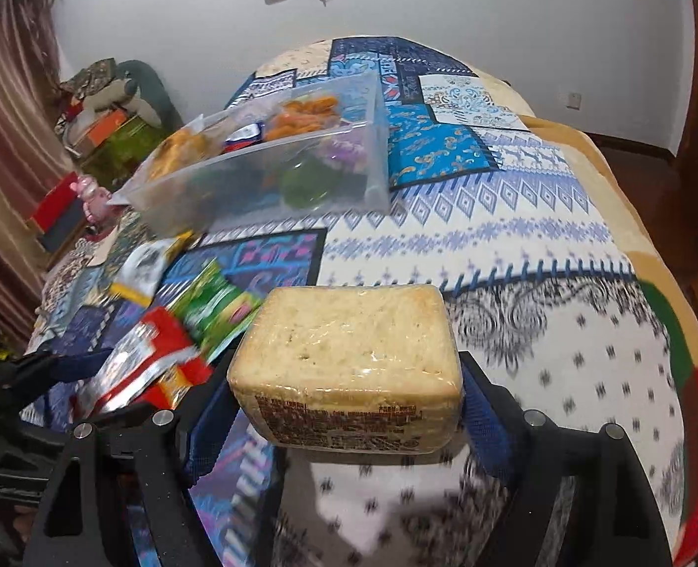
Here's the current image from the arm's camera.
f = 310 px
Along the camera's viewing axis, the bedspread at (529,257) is 6.5 inches out.
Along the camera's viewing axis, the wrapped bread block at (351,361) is 3.5 inches out.
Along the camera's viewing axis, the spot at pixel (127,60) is 42.4 inches out.
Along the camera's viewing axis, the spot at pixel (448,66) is 18.4 inches out.
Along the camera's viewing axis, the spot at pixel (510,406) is 2.9 inches out.
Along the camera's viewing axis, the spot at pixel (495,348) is 5.4 inches out.
